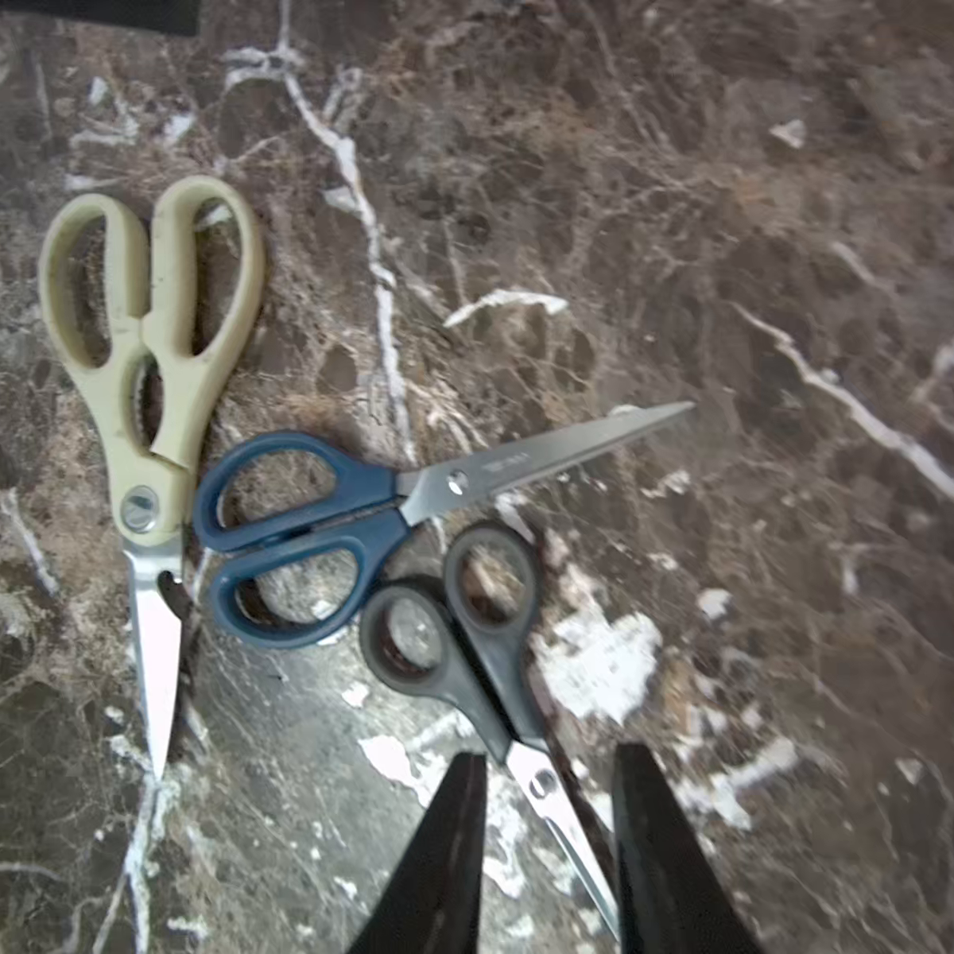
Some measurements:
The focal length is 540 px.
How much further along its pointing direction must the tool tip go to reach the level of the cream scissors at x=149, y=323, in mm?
The cream scissors at x=149, y=323 is 130 mm ahead.
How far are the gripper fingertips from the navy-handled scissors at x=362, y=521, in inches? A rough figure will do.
Approximately 4 in.
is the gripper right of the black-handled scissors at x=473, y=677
Yep
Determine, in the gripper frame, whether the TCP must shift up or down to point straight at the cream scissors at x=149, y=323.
In the end effector's frame, the vertical direction toward the cream scissors at x=149, y=323 is up.
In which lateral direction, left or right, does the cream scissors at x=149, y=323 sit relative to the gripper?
left
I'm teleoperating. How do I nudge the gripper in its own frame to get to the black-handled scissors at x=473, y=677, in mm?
Move 26 mm to the left, 41 mm down and 64 mm forward.
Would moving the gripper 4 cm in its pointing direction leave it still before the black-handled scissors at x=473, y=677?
Yep
